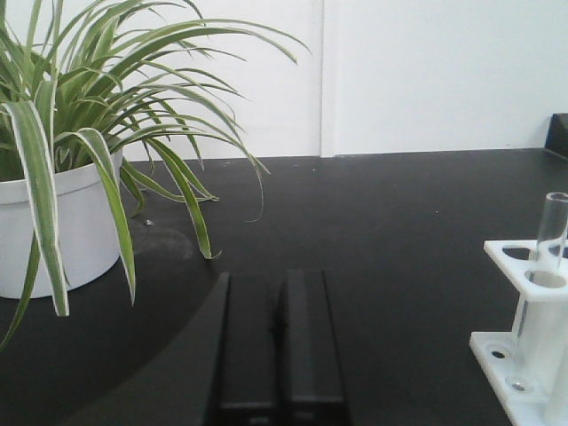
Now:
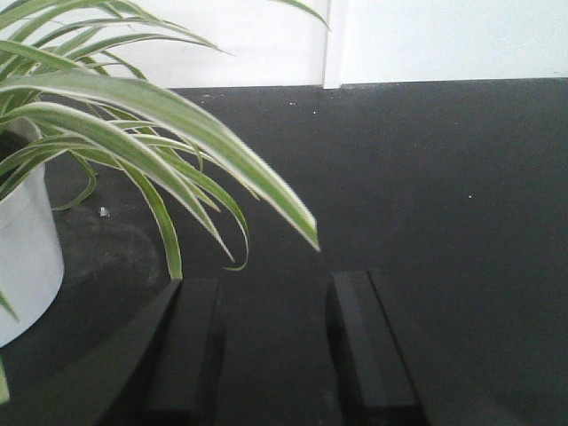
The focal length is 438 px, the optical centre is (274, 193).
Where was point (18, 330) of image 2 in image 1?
[86, 279]
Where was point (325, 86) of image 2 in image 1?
[322, 156]
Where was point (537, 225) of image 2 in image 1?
[490, 226]
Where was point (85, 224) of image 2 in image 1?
[135, 229]
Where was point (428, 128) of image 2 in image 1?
[404, 177]
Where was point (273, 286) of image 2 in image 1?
[282, 258]
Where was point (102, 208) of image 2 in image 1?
[148, 220]
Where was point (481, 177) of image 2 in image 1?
[446, 202]
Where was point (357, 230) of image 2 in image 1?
[347, 230]
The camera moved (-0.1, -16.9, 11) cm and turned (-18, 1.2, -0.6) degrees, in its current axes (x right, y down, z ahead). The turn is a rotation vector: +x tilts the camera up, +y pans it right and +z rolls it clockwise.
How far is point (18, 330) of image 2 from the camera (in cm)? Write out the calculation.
In image 1: (86, 279)
Lens distortion: small
Without the rotation = (86, 279) rotated by (18, -1.2, 0.6) degrees = (77, 138)
Shift in y = 138 - 330 = -192 px
Pixels from centre = 138 - 193 = -55 px
Depth = (focal length * move down - pixels from centre * move ahead) / shift = (438 * (-16.9) - (-55) * 11) / (-192) = (-7402.2 - (-605)) / (-192) = -6797.2 / (-192) = 35.4 cm
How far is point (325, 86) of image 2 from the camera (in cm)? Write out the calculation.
In image 1: (322, 156)
Lens distortion: small
Without the rotation = (322, 156) rotated by (18, -1.2, 0.6) degrees = (317, 9)
Shift in y = 9 - 86 = -77 px
Pixels from centre = 9 - 193 = -184 px
Depth = (focal length * move down - pixels from centre * move ahead) / shift = (438 * (-16.9) - (-184) * 11) / (-77) = (-7402.2 - (-2024)) / (-77) = -5378.2 / (-77) = 69.8 cm
